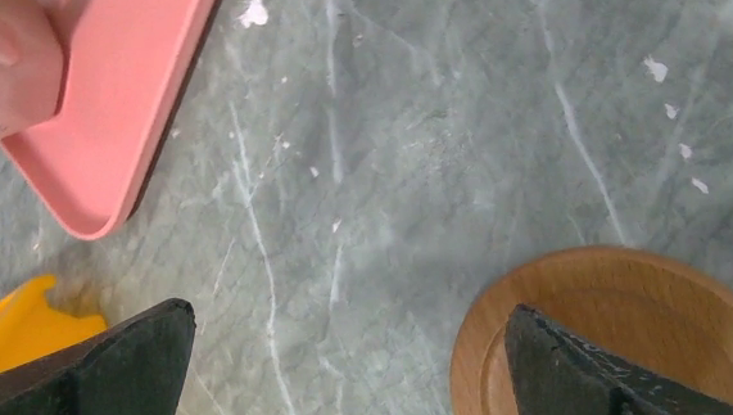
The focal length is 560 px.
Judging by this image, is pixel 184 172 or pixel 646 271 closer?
pixel 646 271

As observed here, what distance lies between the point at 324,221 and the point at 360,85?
49mm

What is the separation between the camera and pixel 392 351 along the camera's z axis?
0.189m

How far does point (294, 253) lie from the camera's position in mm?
208

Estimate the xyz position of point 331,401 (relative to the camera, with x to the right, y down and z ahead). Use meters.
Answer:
(-0.013, 0.074, 0.207)

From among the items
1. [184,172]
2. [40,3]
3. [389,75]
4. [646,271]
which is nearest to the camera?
[646,271]

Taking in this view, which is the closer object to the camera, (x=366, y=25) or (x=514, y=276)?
(x=514, y=276)

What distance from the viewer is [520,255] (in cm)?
16.2

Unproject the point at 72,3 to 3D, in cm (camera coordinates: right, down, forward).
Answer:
(-13.5, -9.3, 25.9)

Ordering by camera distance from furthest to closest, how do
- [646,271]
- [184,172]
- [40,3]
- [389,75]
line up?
[40,3] → [184,172] → [389,75] → [646,271]

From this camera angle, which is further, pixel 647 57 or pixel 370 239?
pixel 370 239

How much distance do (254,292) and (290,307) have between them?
0.74 inches

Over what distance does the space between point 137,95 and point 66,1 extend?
0.065 m

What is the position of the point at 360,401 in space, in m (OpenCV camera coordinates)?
(-0.002, 0.071, 0.200)

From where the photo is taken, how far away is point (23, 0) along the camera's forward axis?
25.6cm

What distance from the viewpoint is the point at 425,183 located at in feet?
0.577

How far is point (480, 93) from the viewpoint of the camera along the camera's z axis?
0.163 metres

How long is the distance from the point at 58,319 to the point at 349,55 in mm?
190

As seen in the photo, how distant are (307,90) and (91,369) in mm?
125

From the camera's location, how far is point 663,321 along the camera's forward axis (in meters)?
0.137

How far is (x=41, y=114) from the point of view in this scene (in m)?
0.265

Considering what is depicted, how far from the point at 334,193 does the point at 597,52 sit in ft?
0.308

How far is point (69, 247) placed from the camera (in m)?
0.292
